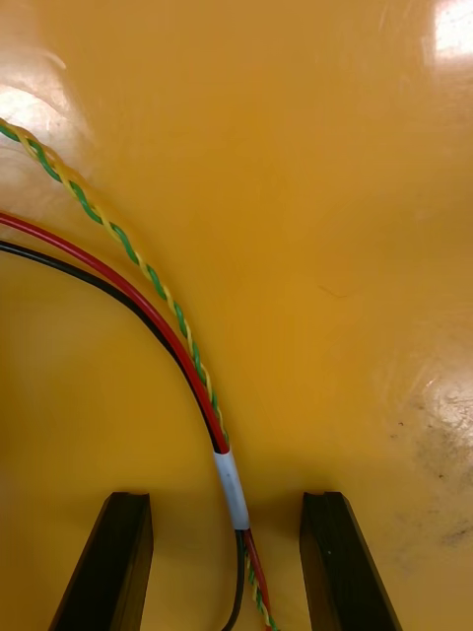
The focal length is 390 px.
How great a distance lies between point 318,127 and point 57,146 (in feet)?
0.163

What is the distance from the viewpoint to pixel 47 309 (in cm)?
8.5

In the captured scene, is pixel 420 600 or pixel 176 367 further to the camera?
pixel 420 600

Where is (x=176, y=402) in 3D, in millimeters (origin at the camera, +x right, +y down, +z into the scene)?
(-12, 21, 91)

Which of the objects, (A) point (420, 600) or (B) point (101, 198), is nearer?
(B) point (101, 198)

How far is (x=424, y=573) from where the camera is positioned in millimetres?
107

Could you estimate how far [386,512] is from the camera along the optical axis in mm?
101

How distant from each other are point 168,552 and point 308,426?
0.180 ft

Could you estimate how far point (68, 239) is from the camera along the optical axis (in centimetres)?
8.0

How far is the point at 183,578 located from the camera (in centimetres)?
11.0

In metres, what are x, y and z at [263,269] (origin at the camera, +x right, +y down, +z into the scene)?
(0.007, -0.009, 0.081)

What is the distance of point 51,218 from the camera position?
0.078m

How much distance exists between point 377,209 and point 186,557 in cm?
10.2

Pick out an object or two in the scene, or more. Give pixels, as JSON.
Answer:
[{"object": "cables", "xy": [148, 308]}]

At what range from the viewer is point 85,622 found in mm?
71

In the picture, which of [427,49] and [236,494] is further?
[236,494]

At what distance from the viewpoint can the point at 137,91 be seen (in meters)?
0.071
